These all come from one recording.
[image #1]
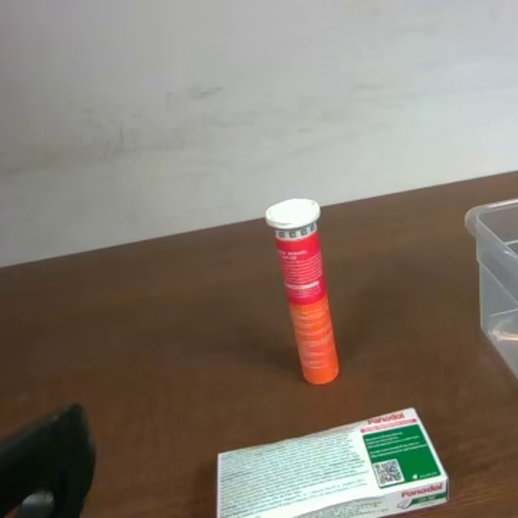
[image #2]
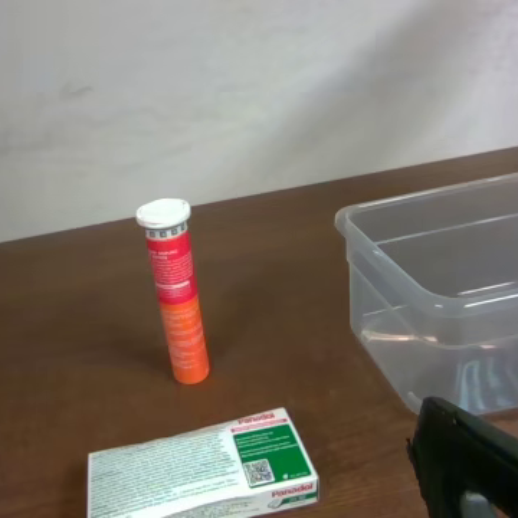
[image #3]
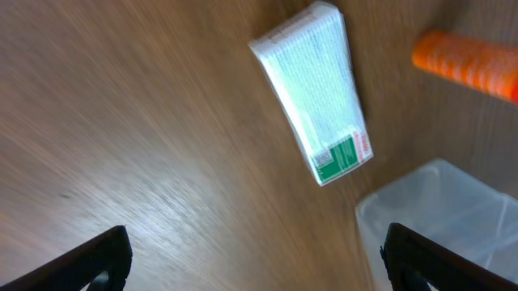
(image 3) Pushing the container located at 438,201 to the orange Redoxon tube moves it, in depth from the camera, closer
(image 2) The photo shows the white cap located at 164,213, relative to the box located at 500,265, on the left.
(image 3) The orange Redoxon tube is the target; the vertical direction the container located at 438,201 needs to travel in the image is up.
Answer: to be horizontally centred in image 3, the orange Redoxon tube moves left.
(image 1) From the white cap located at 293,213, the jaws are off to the right as seen in the photo.
